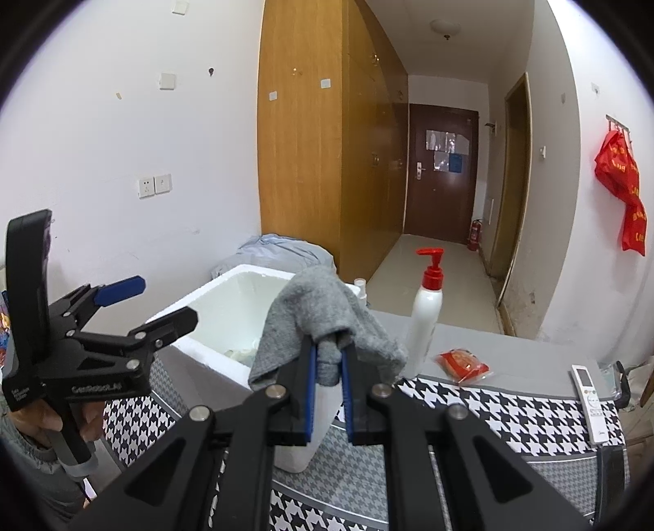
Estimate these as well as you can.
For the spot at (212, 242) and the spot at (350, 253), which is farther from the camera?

The spot at (350, 253)

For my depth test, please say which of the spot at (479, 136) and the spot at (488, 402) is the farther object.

The spot at (479, 136)

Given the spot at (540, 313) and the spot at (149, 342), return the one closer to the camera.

The spot at (149, 342)

